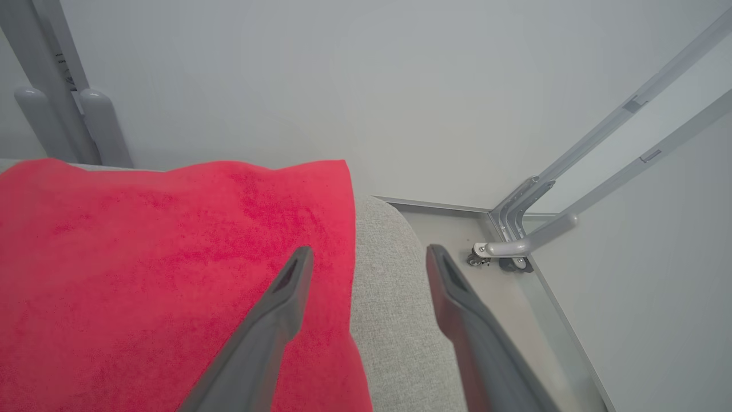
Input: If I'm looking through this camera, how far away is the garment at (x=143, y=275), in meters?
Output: 0.132 meters.
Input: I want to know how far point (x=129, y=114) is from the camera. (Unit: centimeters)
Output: 45.8 centimeters.
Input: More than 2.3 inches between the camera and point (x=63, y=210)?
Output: Yes.
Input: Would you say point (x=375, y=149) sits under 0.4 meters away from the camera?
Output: No.
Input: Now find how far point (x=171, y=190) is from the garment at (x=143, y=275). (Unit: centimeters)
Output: 4.9 centimeters.
